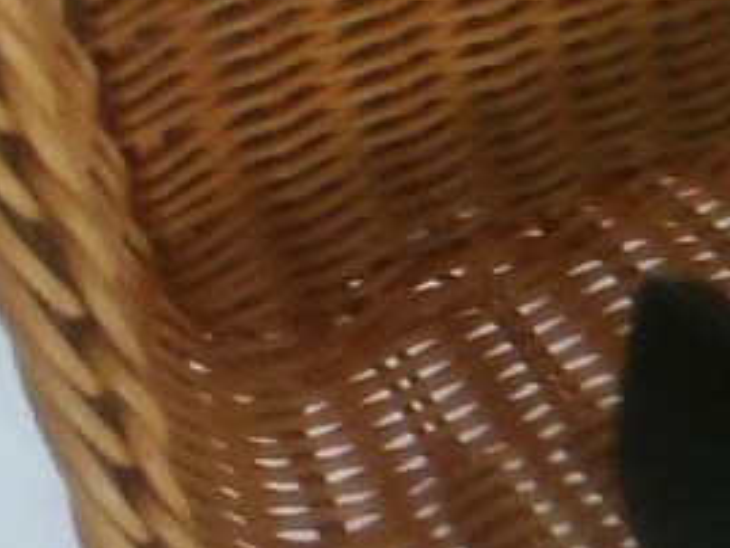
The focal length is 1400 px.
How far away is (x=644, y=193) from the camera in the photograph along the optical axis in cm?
29.9

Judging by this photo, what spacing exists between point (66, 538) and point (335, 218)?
0.09 meters

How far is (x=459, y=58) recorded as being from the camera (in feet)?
0.89

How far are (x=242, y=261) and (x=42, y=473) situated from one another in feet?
0.20

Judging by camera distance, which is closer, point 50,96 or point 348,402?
point 50,96

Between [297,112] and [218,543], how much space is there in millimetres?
78

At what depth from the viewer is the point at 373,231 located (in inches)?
10.86

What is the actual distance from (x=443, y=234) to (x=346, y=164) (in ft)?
0.09

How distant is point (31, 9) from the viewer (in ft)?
0.48

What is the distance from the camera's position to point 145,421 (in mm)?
171

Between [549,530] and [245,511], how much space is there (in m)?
0.05

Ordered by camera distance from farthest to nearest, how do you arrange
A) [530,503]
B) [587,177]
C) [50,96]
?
[587,177]
[530,503]
[50,96]

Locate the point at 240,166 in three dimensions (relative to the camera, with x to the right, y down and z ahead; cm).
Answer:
(-2.3, -1.9, 25.6)

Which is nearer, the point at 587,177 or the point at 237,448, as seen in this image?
the point at 237,448

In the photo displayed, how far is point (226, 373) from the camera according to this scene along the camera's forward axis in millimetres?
268

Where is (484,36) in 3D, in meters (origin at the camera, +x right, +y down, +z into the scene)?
(0.023, -0.045, 0.269)

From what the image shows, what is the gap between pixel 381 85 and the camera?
26.3cm

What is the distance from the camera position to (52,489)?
11.29 inches

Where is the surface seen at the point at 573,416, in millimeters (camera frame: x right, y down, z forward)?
(37, 25, 263)

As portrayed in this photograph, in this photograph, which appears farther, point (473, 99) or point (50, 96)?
point (473, 99)

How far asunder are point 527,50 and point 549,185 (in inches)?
1.22

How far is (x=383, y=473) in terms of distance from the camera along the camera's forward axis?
0.26 meters

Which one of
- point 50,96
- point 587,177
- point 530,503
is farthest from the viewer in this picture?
point 587,177
